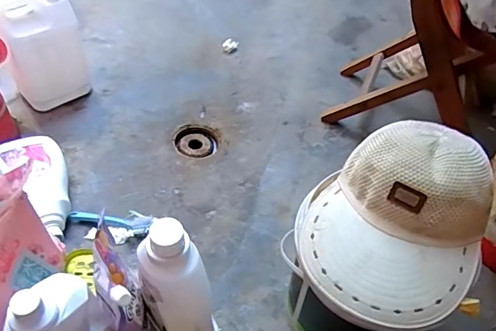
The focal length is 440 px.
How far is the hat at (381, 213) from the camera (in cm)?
56.5
